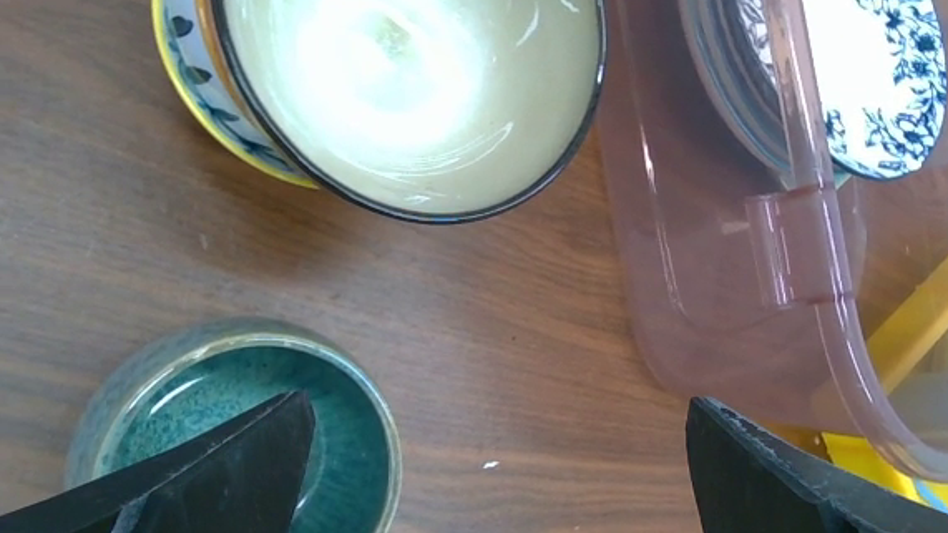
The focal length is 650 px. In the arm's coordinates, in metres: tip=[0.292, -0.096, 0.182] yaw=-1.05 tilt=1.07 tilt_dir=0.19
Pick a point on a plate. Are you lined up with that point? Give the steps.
Plate: pixel (870, 9)
Where the gripper would land if it went straight down: (374, 407)
Error right in the image ≈ 0.341 m
Error up in the image ≈ 0.268 m
Image right, in the arm's axes = (cos(yaw), sin(yaw)) = (cos(-1.05), sin(-1.05)) = (0.498, -0.867)
Image up, in the arm's axes = (-sin(yaw), cos(yaw)) = (0.867, 0.498)
Move = error right × image right + error up × image up = 0.341 × (0.498, -0.867) + 0.268 × (0.867, 0.498) = (0.402, -0.162) m
Goal = tip + move = (0.292, -0.096) + (0.402, -0.162) = (0.694, -0.258) m
Length of the move = √(0.402² + (-0.162)²) = 0.433 m
Lined up (within 0.02 m)? 0.433 ≥ 0.02, so no
